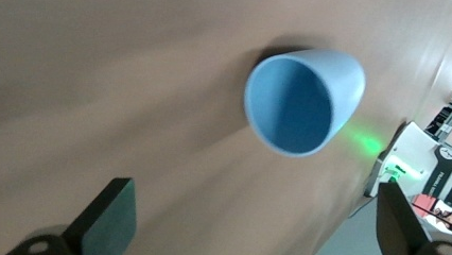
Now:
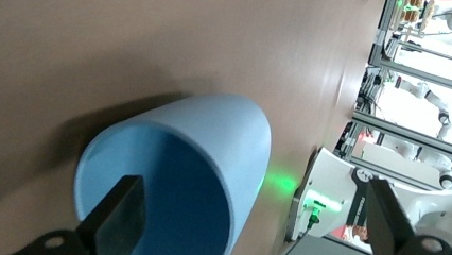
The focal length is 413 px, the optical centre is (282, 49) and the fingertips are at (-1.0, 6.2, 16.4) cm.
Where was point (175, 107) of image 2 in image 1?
[306, 52]
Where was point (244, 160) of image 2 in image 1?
[339, 100]
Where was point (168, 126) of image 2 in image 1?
[303, 62]
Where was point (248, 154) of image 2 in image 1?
[342, 98]
